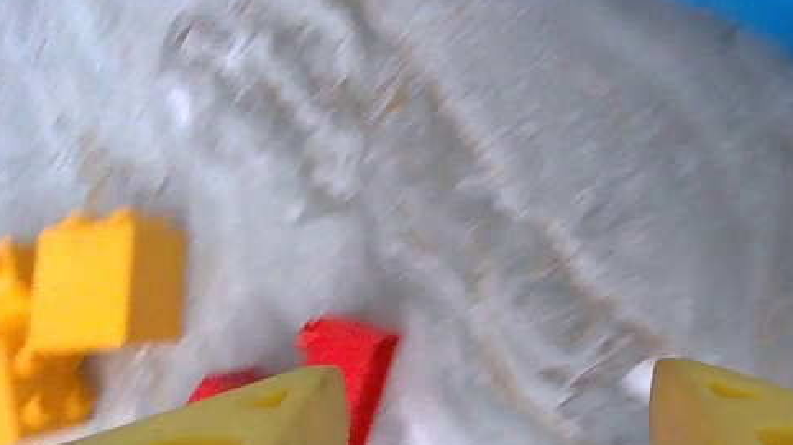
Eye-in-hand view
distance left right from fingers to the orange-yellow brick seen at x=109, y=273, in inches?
4.7 left
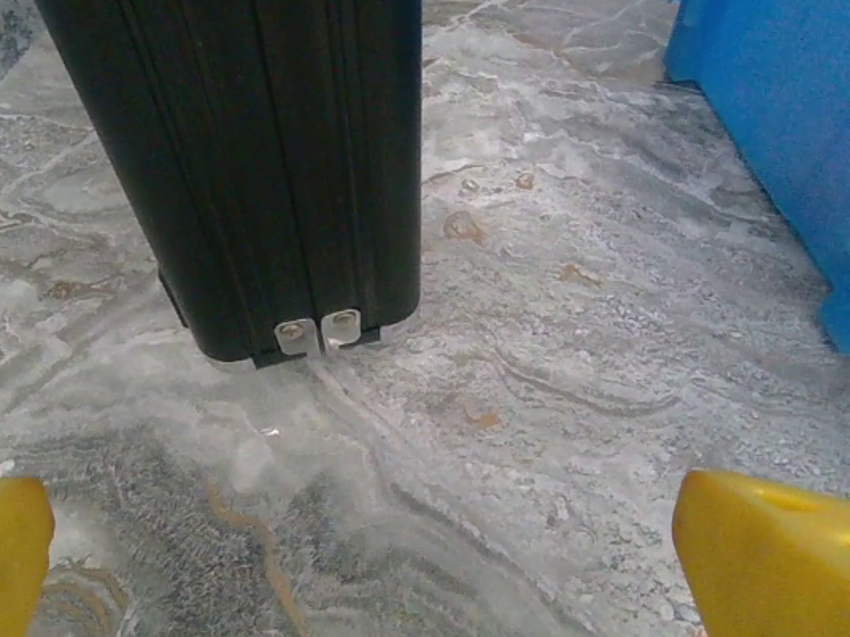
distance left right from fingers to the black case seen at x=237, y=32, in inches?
0.8 left
